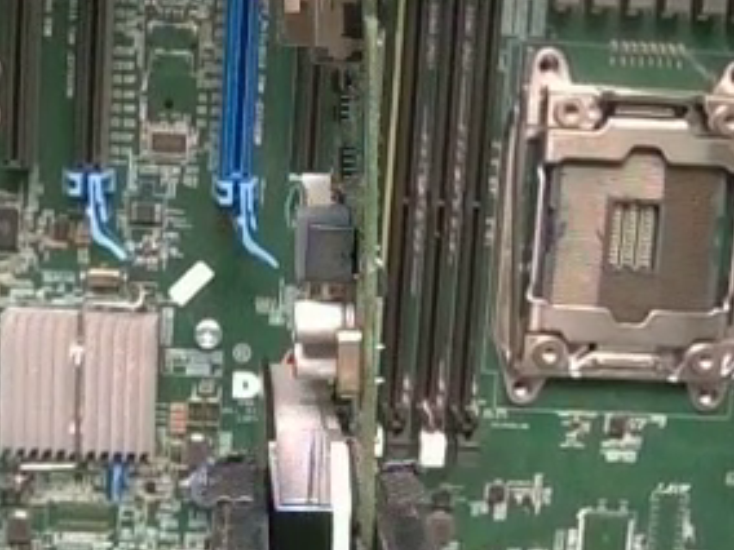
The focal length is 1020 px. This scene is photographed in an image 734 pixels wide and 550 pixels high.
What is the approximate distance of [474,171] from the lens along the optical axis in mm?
293

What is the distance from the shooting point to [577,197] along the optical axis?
298 mm

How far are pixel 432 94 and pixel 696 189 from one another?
0.269 ft

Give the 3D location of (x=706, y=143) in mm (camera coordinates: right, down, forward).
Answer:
(96, -38, 299)

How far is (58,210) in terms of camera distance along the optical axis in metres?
0.28

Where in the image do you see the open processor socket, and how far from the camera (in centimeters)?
(634, 231), 30.3 centimeters

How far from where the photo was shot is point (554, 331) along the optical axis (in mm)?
304

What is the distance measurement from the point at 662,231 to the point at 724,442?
0.07 metres

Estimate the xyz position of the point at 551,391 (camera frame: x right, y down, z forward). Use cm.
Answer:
(5.4, 3.4, 31.1)

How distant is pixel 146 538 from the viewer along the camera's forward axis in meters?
0.30

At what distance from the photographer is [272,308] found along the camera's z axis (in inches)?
11.60

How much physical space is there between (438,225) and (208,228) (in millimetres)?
66

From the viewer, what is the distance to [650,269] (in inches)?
12.03

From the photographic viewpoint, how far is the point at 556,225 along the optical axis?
29.9 cm

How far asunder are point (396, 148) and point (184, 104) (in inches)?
2.39
